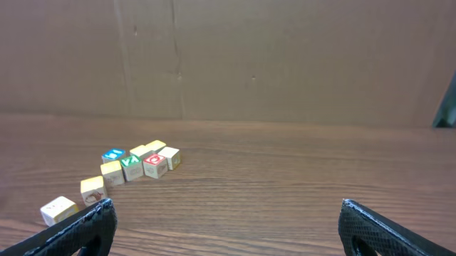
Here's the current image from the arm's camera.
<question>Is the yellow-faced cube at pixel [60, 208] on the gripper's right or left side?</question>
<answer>left</answer>
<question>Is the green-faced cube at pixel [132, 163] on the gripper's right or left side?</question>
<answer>left</answer>
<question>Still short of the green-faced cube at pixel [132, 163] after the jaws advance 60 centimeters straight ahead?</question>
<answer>no</answer>
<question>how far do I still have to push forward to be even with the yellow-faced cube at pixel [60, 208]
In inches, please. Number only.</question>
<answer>6</answer>
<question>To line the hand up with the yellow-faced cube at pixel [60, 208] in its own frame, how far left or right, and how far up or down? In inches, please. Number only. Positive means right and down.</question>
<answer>-9, 6</answer>
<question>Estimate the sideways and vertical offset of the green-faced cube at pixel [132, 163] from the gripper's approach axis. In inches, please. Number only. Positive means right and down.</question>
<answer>-6, 6</answer>
